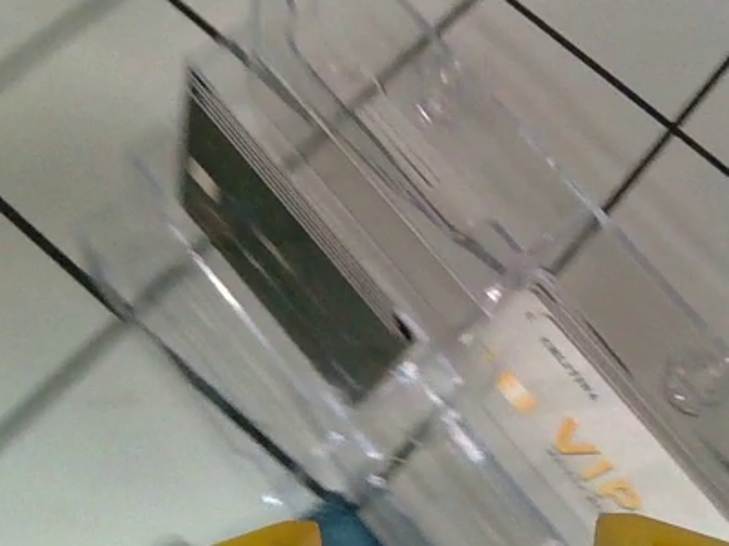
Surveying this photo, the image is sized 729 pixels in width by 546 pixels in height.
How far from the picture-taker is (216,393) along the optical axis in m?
0.242

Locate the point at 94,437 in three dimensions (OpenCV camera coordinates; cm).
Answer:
(-8.5, 5.2, 23.6)

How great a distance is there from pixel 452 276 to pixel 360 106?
0.076 m

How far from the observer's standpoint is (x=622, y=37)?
29.9 centimetres

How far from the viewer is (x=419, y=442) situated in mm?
239

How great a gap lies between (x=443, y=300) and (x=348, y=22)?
120mm

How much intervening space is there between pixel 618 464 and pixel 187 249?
163 millimetres

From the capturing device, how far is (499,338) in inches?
6.80

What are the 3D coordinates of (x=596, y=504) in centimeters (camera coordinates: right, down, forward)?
(5.7, 5.7, 17.0)

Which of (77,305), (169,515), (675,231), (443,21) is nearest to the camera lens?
(169,515)

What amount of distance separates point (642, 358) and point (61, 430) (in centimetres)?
19.8

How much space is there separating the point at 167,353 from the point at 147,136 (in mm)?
81

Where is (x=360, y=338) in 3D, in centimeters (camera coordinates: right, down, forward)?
(-0.1, 1.7, 19.3)

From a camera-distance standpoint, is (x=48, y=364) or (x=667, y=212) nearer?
(x=48, y=364)

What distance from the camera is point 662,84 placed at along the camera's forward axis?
29.3 cm

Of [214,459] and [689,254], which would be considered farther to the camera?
[689,254]

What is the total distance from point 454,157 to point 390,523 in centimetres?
13.5

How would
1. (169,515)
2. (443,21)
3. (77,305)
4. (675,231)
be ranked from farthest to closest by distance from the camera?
1. (443,21)
2. (675,231)
3. (77,305)
4. (169,515)

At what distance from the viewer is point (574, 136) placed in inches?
11.11

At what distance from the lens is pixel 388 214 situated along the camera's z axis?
0.267 m

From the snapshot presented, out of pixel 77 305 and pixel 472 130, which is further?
pixel 472 130

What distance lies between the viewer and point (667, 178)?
0.279m

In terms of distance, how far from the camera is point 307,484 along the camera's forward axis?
0.234 metres
